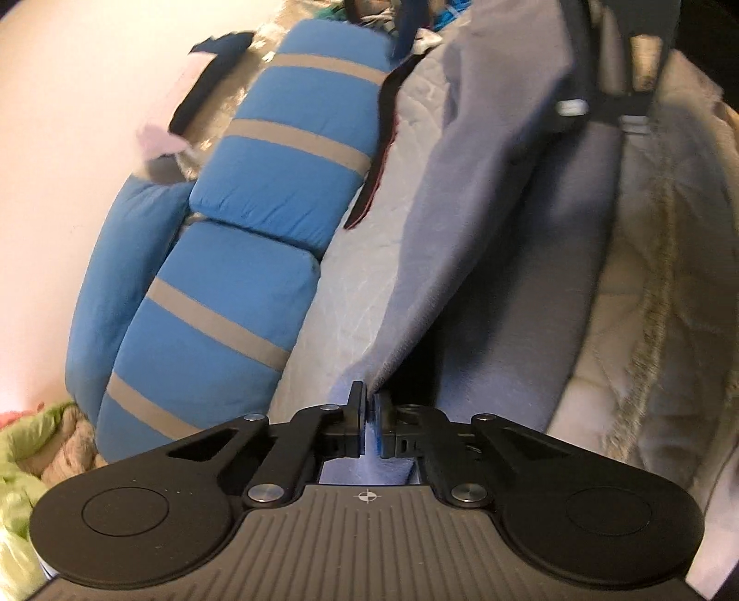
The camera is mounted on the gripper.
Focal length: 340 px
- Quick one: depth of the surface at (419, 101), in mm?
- Roughly 513 millimetres.
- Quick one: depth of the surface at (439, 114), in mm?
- Roughly 423 millimetres.
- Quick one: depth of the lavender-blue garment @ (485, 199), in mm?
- Roughly 168 millimetres.
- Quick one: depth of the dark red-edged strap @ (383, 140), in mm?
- Roughly 582 millimetres.
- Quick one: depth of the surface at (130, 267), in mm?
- Roughly 632 millimetres.
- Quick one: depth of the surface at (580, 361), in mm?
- Roughly 128 millimetres.
